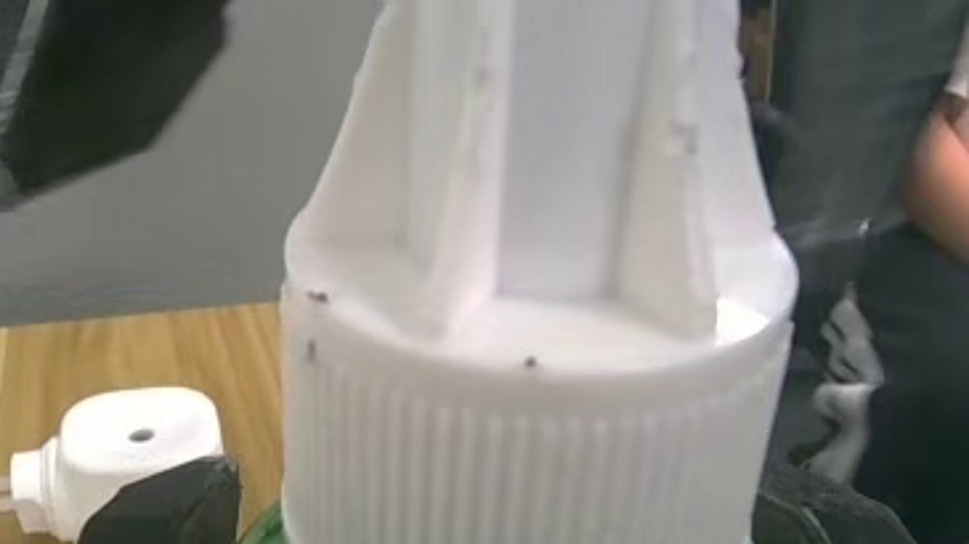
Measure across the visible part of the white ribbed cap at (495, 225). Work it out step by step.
Real span ≈ 2.7 cm
Endpoints: (296, 225), (771, 225)
Span in the image = 771 - 296 = 475 px
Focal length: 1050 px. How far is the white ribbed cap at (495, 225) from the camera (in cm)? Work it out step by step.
Distance from the camera = focal length * real span / span in the image = 1050 * 2.7 / 475 = 6.0 cm
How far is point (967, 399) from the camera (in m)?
0.874
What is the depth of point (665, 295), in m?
0.054
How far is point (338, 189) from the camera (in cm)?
6.1
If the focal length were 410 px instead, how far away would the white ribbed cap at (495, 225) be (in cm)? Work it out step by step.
Distance from the camera = focal length * real span / span in the image = 410 * 2.7 / 475 = 2.3 cm
